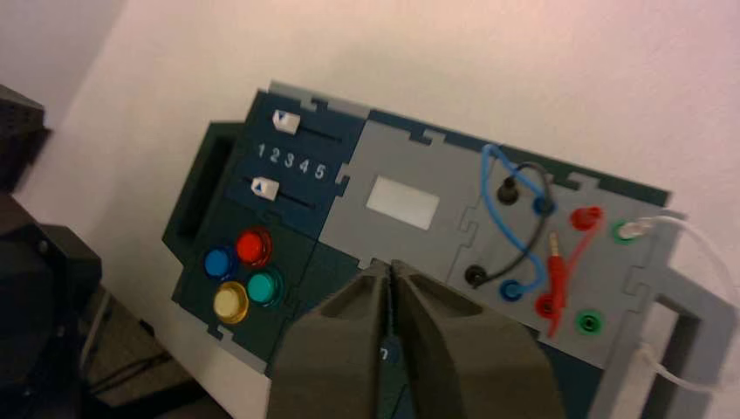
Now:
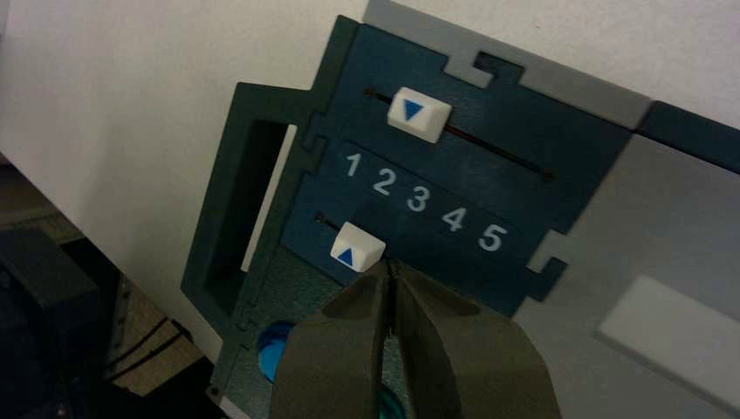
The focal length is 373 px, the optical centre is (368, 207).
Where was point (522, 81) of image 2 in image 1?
[327, 107]
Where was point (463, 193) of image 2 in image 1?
[307, 153]
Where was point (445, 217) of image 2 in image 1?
[300, 166]
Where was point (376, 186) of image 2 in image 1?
[271, 157]
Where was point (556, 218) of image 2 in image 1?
[344, 157]
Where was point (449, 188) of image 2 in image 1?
[301, 153]
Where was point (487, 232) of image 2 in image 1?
[317, 169]
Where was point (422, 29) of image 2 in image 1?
[291, 91]
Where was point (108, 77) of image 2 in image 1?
[126, 150]
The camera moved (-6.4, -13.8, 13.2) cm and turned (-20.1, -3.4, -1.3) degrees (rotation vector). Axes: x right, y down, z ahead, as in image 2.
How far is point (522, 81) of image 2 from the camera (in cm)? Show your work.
In image 1: (327, 107)
Lens distortion: small
Without the rotation = (327, 107) rotated by (20.1, 3.4, 1.3) degrees = (349, -55)
Parallax in x = 349 - 522 = -173 px
Pixels from centre = 349 - 368 = -19 px
Depth = (focal length · move right - pixels from centre · move ahead) / parallax = (373 · (-6.4) - (-19) · 13.2) / (-173) = (-2387.2 - (-250.8)) / (-173) = -2136.4 / (-173) = 12.3 cm
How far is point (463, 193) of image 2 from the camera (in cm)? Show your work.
In image 1: (307, 153)
Lens distortion: small
Without the rotation = (307, 153) rotated by (20.1, 3.4, 1.3) degrees = (327, 6)
Parallax in y = 6 - 193 = -187 px
Pixels from centre = 6 - 207 = -201 px
Depth = (focal length · move down - pixels from centre · move ahead) / parallax = (373 · (-13.8) - (-201) · 13.2) / (-187) = (-5147.4 - (-2653.2)) / (-187) = -2494.2 / (-187) = 13.3 cm
